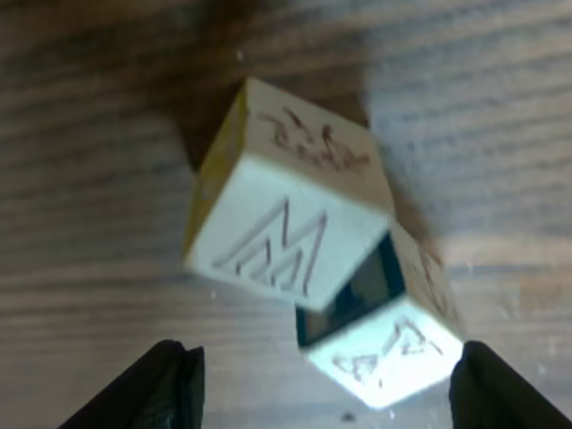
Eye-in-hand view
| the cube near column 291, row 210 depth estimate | 95 mm |
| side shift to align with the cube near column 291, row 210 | left: 2 mm |
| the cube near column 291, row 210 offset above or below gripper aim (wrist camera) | up: 26 mm |
